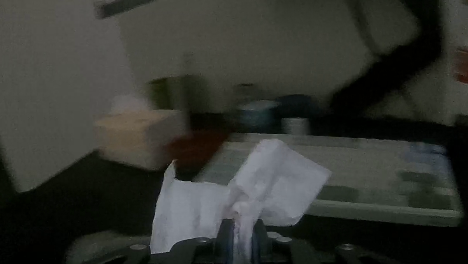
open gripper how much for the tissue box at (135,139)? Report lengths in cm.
I'd estimate 9.2 centimetres.
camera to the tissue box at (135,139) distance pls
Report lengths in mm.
The depth is 421 millimetres.
